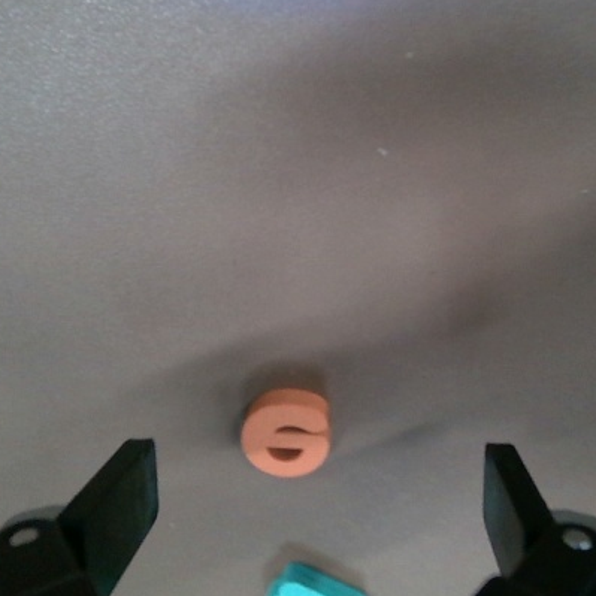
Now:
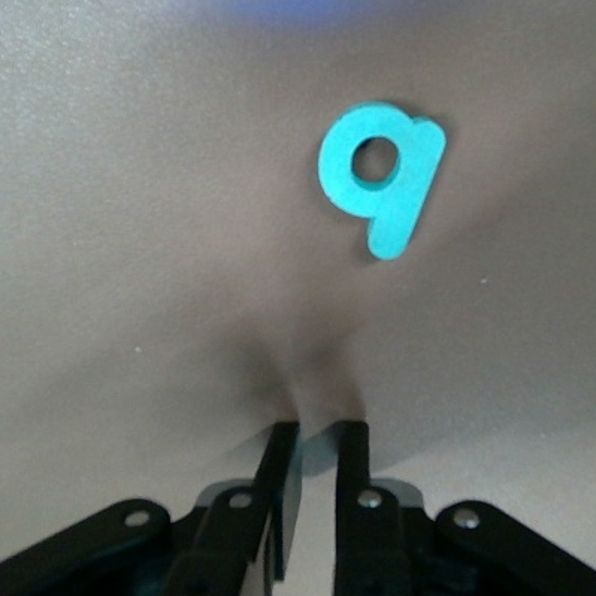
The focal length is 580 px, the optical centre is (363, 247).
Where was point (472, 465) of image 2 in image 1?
out of view
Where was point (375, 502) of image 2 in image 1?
on the gripper
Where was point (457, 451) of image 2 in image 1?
out of view
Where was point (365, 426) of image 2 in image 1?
on the gripper
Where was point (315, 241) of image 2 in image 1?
[322, 475]
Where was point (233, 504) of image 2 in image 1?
on the gripper
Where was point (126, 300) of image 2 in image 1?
[170, 491]
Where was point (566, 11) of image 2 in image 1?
[532, 360]
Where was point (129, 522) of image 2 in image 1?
on the gripper
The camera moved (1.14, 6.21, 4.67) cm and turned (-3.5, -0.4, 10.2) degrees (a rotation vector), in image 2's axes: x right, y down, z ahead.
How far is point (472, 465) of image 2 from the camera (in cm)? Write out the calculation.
In image 1: out of view, so can't triangulate
Depth by eye ≈ 16.5 cm
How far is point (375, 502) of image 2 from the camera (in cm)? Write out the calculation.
In image 1: it moves with the camera, so can't triangulate
Depth by eye ≈ 11.6 cm
